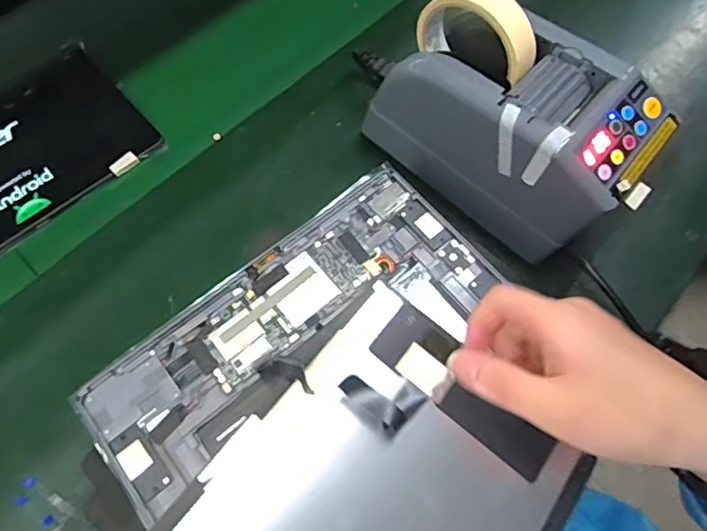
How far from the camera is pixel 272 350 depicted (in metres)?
0.37

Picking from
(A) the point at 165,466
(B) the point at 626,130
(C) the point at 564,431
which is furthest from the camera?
(B) the point at 626,130

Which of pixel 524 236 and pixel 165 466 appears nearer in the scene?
pixel 165 466

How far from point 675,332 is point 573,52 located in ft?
3.19

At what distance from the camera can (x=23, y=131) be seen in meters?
0.53

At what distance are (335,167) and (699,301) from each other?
1051 mm

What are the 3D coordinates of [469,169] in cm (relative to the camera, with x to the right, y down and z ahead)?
(9.2, -7.7, 45.1)

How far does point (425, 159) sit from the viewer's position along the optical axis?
18.99 inches

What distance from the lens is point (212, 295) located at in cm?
38.1

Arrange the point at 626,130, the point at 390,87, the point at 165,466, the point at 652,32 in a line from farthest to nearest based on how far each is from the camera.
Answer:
the point at 652,32 → the point at 390,87 → the point at 626,130 → the point at 165,466

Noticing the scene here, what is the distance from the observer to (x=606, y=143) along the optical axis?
385 mm

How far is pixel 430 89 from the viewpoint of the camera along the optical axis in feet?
1.38

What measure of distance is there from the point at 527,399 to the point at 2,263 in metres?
0.43

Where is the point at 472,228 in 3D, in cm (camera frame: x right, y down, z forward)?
(10.4, -3.4, 50.3)

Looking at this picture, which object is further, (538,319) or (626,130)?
(626,130)

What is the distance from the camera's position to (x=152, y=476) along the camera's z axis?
13.36 inches

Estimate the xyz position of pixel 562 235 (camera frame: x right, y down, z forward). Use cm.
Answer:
(15.7, -2.4, 43.2)

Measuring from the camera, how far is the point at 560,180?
0.39 m

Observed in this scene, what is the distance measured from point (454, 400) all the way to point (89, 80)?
460 millimetres

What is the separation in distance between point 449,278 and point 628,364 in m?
0.13

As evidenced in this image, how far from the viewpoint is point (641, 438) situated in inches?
11.22

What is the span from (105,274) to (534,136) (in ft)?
1.14

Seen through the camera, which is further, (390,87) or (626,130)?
(390,87)
